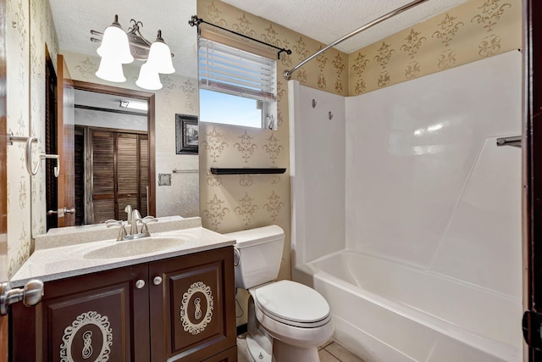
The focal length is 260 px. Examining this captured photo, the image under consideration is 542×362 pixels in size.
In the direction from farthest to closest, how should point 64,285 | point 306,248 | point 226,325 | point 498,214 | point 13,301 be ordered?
point 306,248
point 498,214
point 226,325
point 64,285
point 13,301

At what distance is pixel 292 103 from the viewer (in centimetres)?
211

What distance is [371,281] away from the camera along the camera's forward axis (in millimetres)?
2264

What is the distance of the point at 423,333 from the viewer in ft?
4.45

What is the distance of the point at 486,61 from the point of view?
5.67 feet

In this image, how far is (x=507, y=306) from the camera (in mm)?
1606

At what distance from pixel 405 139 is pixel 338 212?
2.89ft

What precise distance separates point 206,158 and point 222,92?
48 cm

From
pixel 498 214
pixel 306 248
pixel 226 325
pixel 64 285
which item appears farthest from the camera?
pixel 306 248

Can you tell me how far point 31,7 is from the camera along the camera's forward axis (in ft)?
3.50

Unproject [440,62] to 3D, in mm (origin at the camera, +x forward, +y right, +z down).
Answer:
(1985, 1322, -923)

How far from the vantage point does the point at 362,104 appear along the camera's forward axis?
8.05 ft

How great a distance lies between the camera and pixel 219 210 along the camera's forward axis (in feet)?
5.96

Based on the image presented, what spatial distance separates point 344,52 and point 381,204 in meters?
1.56

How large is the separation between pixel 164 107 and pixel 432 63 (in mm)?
2052

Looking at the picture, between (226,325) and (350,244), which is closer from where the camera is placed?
(226,325)

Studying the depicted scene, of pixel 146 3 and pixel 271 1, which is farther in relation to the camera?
pixel 271 1

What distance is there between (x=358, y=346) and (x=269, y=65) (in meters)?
2.13

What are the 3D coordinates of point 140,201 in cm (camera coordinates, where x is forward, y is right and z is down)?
(152, -78, 12)

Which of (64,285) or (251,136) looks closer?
(64,285)

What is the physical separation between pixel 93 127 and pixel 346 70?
230cm

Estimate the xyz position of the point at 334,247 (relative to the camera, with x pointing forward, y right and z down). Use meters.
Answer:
(2.44, 0.60, 0.64)

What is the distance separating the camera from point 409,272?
2.07 meters
